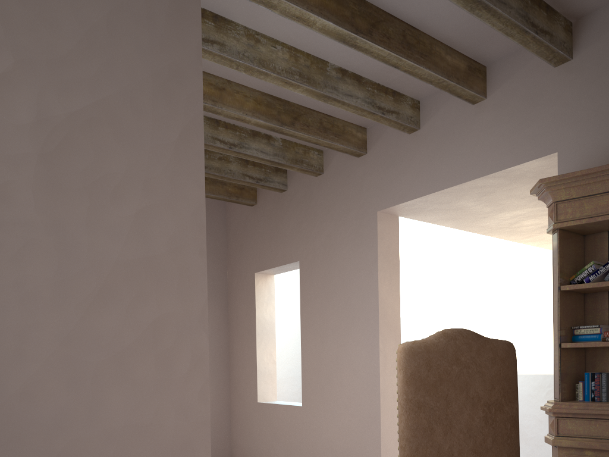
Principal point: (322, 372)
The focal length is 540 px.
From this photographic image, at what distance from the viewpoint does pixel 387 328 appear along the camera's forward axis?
416 centimetres

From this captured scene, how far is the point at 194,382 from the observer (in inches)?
31.7

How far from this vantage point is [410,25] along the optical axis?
9.46ft

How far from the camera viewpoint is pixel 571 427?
2.63 metres

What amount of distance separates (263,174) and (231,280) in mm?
1364

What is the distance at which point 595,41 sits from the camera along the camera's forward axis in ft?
9.19

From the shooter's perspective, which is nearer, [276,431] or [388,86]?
[388,86]

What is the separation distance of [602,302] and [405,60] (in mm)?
1642

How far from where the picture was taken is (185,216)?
2.61 feet

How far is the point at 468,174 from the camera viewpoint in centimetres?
343

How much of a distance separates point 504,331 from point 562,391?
405 centimetres

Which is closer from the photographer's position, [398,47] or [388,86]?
[398,47]

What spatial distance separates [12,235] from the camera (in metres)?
0.66

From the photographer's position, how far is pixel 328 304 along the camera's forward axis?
4.57 m

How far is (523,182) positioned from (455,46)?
0.92 meters

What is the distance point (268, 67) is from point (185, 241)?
8.61ft

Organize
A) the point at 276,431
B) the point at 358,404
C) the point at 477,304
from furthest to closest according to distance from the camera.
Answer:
the point at 477,304
the point at 276,431
the point at 358,404

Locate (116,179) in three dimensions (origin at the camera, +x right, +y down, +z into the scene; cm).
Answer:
(-28, -26, 73)

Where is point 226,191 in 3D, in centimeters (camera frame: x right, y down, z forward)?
(-93, -175, 520)

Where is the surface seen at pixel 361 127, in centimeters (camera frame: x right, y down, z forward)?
(30, -187, 412)

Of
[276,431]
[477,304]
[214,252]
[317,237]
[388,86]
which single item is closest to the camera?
[388,86]

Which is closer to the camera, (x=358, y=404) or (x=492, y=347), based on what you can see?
(x=492, y=347)

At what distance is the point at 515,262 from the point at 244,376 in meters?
3.48
